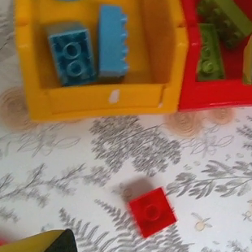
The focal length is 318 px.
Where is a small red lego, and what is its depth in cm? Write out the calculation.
Pixel: (151, 211)
Edges: (143, 194), (160, 230)
Size in pixels = √((160 - 143)² + (230 - 194)²) = 40 px
Actual size ≈ 3.2 cm
Depth = focal length × actual size / size in pixels = 318 × 3.2 / 40 = 25.4 cm
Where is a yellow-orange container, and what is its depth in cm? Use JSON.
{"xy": [31, 30], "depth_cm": 21.3}
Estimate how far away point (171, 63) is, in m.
0.256
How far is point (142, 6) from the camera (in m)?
0.319
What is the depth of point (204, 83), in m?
0.276
